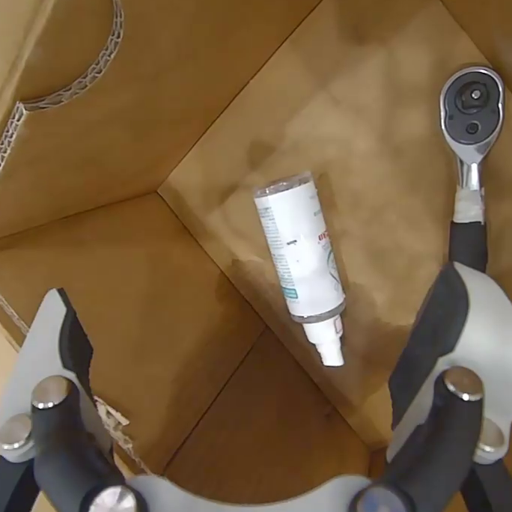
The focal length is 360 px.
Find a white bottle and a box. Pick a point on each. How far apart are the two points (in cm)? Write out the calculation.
White bottle: pixel (287, 206), depth: about 22.2 cm
Box: pixel (68, 66), depth: about 12.1 cm
Gap across the image: about 8.9 cm
Depth gap = 22.2 - 12.1 = 10.1 cm
Straight-line distance = sqrt(gap across the image^2 + depth gap^2) = sqrt(8.9^2 + 10.1^2) = 13.5 cm
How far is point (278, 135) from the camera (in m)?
0.240
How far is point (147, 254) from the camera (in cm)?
25.6
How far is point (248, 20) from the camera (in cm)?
16.8
